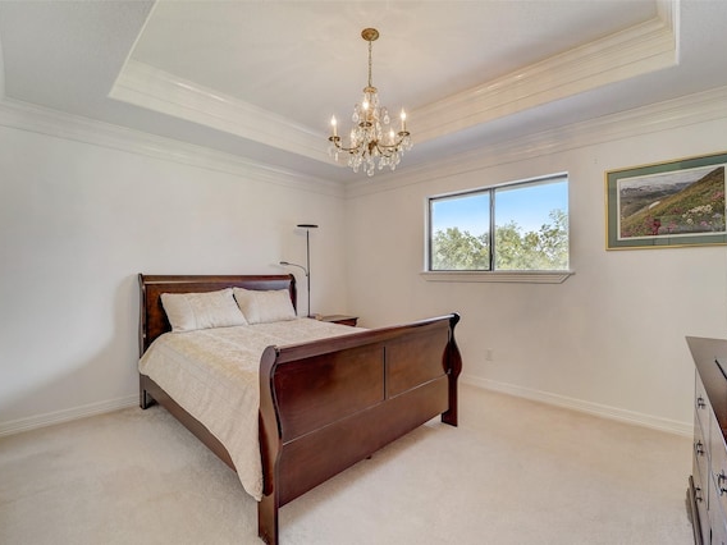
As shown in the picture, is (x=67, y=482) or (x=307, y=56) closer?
(x=67, y=482)

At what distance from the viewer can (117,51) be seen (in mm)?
2238

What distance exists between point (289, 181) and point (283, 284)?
52.5 inches

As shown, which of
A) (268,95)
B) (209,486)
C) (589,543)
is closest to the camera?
(589,543)

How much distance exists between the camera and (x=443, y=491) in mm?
2017

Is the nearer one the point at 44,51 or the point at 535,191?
the point at 44,51

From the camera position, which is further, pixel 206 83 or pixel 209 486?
pixel 206 83

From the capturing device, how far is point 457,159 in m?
3.94

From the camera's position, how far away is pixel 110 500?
2.00 metres

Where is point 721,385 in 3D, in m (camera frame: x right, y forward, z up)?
(1.27, 1.22, -0.40)

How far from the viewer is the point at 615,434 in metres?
2.67

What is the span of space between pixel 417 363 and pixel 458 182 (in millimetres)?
2305

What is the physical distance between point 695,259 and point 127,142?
4.86 meters

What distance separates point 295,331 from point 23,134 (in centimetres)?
266

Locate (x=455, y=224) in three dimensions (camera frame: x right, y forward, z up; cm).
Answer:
(109, 417, 57)

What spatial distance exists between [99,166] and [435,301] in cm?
358

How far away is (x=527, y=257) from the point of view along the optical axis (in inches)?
140

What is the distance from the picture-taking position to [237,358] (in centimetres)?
230

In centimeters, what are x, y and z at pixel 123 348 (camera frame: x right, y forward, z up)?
(-222, 336, -70)

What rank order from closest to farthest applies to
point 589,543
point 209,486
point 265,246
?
point 589,543 → point 209,486 → point 265,246

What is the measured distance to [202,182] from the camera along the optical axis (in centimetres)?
383

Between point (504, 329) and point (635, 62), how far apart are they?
2.40m

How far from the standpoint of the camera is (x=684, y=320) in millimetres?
2653
